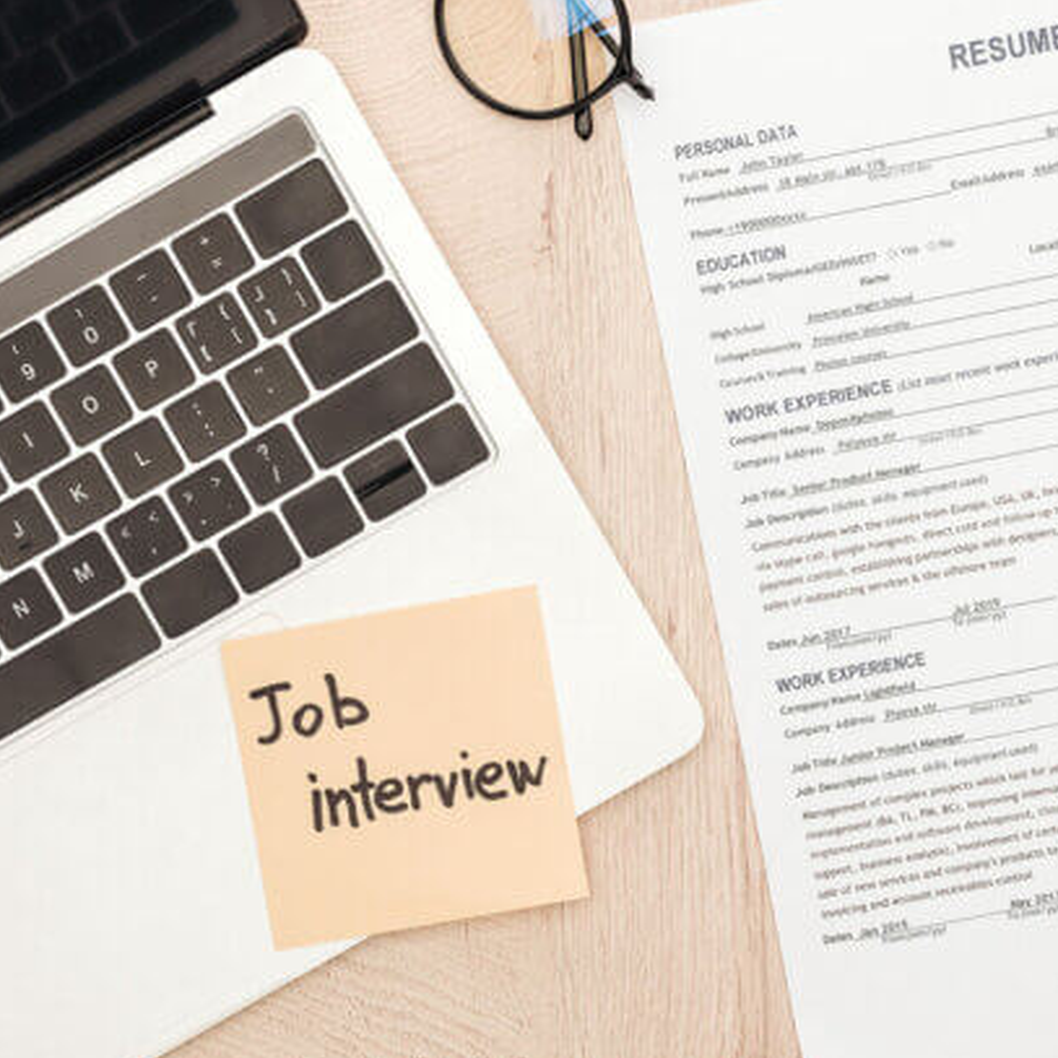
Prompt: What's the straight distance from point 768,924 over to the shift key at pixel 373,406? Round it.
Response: 17 centimetres

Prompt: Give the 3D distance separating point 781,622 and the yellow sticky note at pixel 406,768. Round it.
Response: 10 centimetres

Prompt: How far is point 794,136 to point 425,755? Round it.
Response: 19 centimetres

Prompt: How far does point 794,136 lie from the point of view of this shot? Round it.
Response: 46 centimetres

